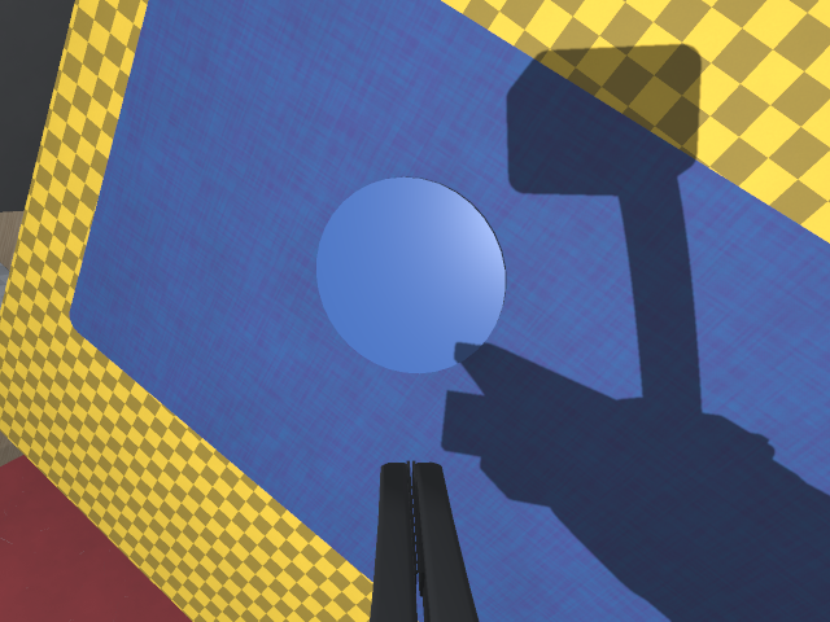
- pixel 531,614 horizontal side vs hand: right
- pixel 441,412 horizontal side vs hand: right
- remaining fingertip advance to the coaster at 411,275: 11.5cm
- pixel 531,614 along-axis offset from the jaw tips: 6.3cm
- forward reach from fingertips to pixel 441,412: 10.1cm
